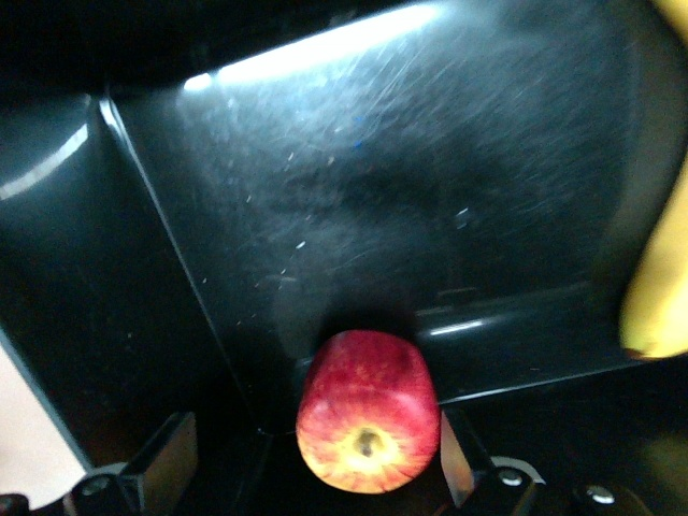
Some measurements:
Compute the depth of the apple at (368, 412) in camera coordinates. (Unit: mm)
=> I'd estimate 177 mm.
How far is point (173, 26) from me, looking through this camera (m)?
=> 0.166 m from the camera.
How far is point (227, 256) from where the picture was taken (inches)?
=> The camera is 8.7 in from point (227, 256).
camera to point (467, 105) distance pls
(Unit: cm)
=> 18.9 cm from the camera.
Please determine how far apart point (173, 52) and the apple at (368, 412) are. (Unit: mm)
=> Looks like 178 mm.
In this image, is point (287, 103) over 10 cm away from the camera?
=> Yes
